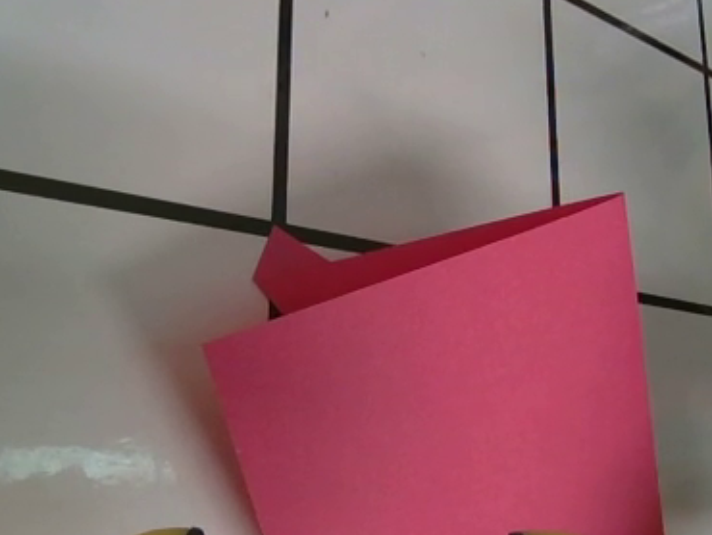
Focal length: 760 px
> i need the depth for the tiles @ [408, 81]
(in centimetres) Leave out the unit.
20.7
> i need the depth for the surface at [218, 170]
(in centimetres) Leave out the unit.
16.7
> i need the depth for the surface at [20, 424]
(in centimetres) Leave out the unit.
13.4
> i need the depth for the surface at [47, 197]
(in centimetres) Leave out the unit.
14.4
> i need the depth for the surface at [233, 91]
(in centimetres) Leave out the unit.
17.3
> i need the depth for the surface at [495, 503]
(in centimetres) Leave out the unit.
16.0
> What's the camera depth reading for the surface at [135, 360] (centimetres)? Leave out the unit.
14.9
